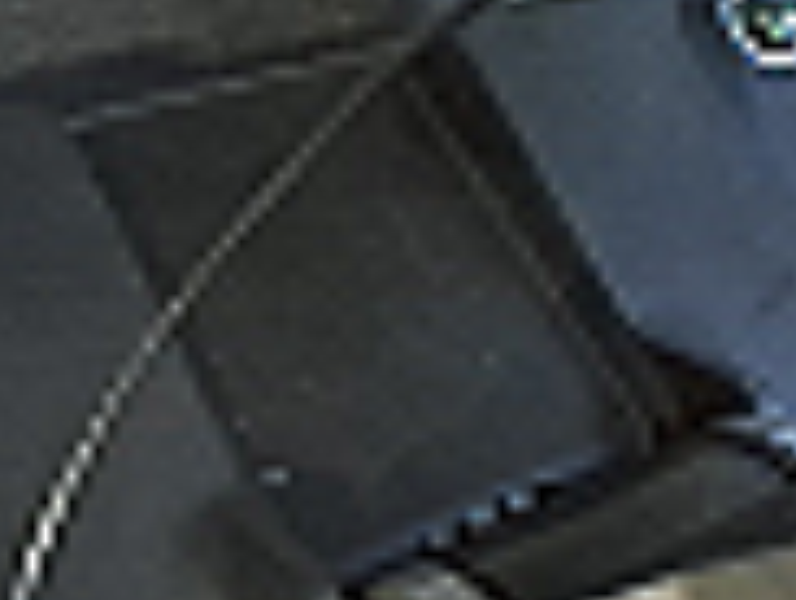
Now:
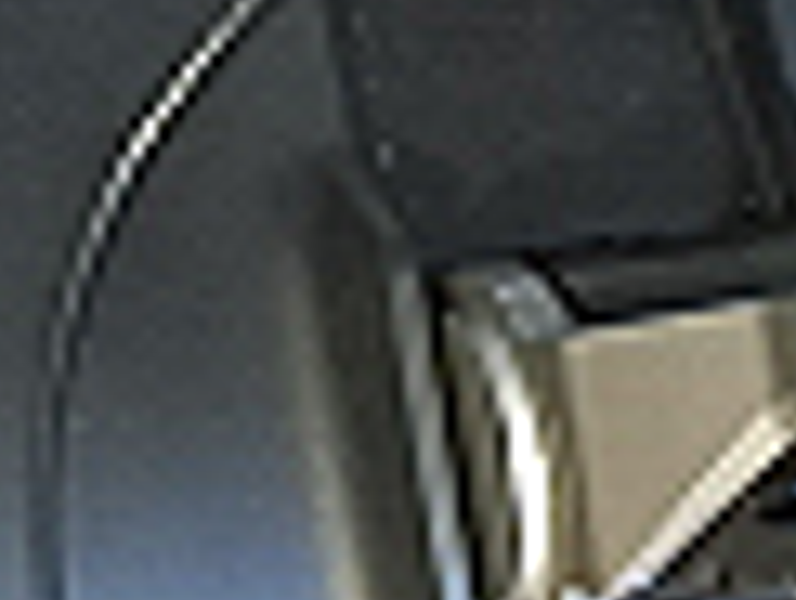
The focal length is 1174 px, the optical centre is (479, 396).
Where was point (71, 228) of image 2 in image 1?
out of view
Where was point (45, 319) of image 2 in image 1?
out of view
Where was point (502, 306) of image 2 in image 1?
out of view
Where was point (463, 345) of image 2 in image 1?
out of view
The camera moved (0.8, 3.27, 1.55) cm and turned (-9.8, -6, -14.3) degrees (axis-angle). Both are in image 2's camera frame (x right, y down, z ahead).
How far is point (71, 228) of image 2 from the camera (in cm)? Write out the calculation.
Match in image 1: out of view, so can't triangulate
Depth: about 39.2 cm
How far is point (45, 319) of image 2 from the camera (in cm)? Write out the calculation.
Match in image 1: out of view, so can't triangulate
Depth: about 38.5 cm
